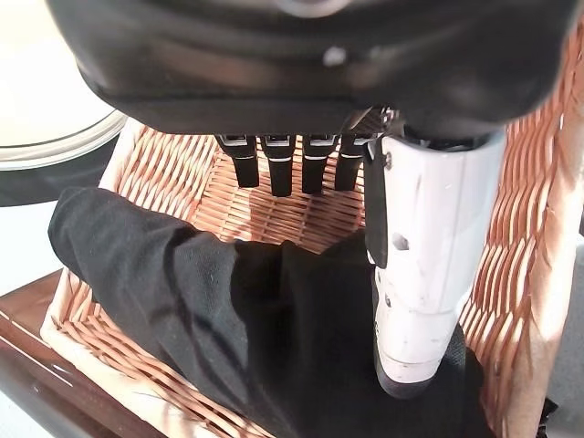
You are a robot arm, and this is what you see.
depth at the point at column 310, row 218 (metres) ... 0.278
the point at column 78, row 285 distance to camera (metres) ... 0.232
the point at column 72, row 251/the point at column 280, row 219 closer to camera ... point at column 72, row 251
